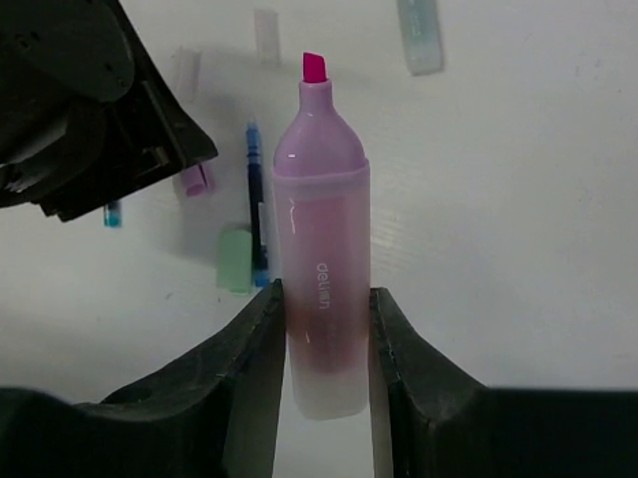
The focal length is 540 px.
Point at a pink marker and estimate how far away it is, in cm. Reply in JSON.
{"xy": [323, 165], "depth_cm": 12.4}
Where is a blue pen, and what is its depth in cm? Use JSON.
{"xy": [252, 134], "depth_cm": 37.7}
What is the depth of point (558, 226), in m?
0.33
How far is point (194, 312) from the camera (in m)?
0.37
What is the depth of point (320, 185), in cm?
12.4
